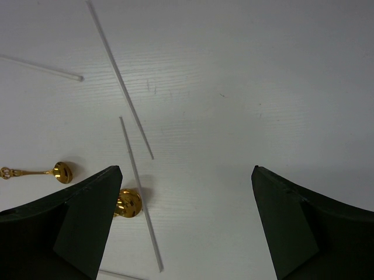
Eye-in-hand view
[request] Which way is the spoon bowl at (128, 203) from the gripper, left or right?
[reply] Left.
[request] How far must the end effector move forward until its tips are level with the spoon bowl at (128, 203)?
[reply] 5.4 cm.
